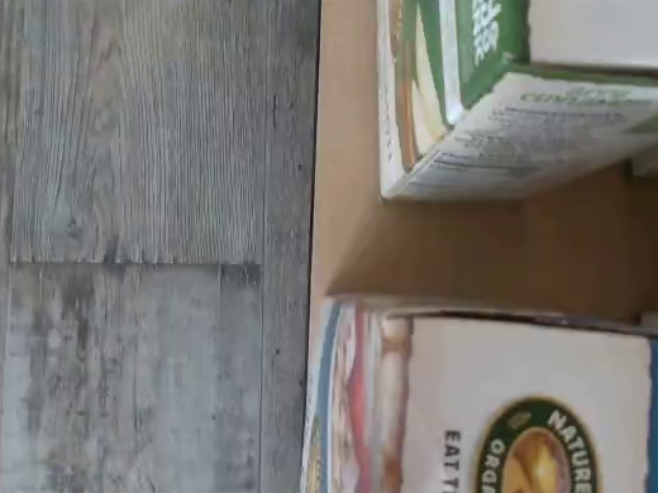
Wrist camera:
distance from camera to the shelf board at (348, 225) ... 33 centimetres.
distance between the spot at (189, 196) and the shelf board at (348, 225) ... 12 centimetres.
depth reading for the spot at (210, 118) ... 42 centimetres.
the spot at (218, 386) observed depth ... 40 centimetres.
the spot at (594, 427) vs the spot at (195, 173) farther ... The spot at (195, 173).
